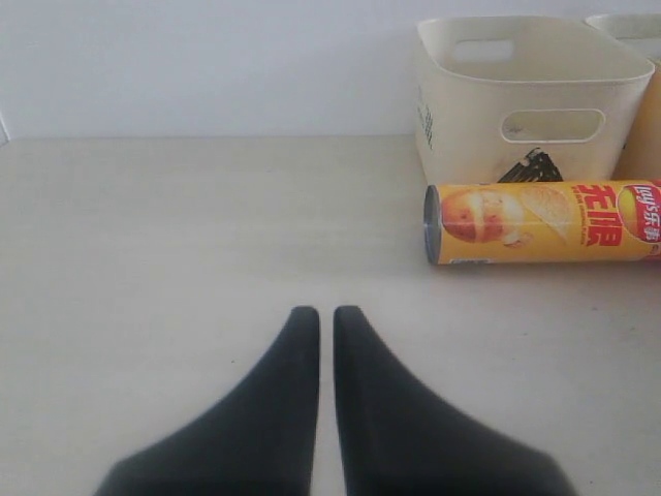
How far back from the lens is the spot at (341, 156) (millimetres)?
631 millimetres

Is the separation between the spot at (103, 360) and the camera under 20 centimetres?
No

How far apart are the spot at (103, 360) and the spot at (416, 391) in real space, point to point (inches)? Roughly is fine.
13 inches

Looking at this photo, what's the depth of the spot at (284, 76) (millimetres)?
639 millimetres

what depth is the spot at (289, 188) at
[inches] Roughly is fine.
22 inches

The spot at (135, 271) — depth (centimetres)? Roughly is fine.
44 centimetres

